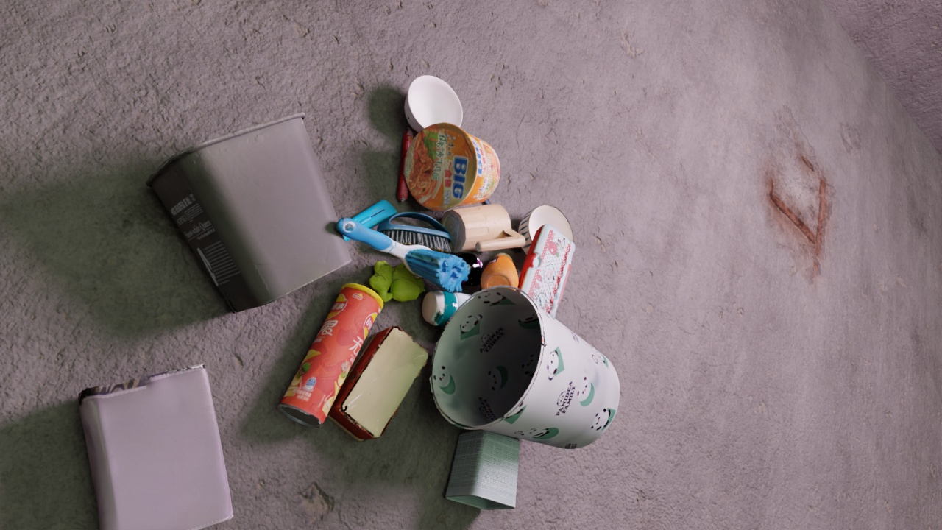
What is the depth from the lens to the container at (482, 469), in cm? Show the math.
Opposite edges: (480, 430), (480, 509)
True size across the line of sight: about 13.0 cm
Apparent size = 509 - 430 = 79 px
Focal length: about 680 px
Distance from the camera = focal length * true size / apparent size = 680 * 13.0 / 79 = 111.9 cm
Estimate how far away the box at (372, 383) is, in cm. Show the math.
Opposite edges: (408, 333), (347, 432)
True size across the line of sight: about 18.0 cm
Apparent size = sqrt((408 - 347)^2 + (432 - 333)^2) = 116 px
Distance from the camera = focal length * true size / apparent size = 680 * 18.0 / 116 = 105.5 cm
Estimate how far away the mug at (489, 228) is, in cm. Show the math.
Opposite edges: (451, 244), (525, 237)
True size across the line of sight: about 13.4 cm
Apparent size = sqrt((525 - 451)^2 + (244 - 237)^2) = 74 px
Distance from the camera = focal length * true size / apparent size = 680 * 13.4 / 74 = 123.1 cm
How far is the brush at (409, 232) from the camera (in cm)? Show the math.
Opposite edges: (378, 224), (451, 240)
True size across the line of sight: about 12.8 cm
Apparent size = sqrt((451 - 378)^2 + (240 - 224)^2) = 75 px
Distance from the camera = focal length * true size / apparent size = 680 * 12.8 / 75 = 116.1 cm
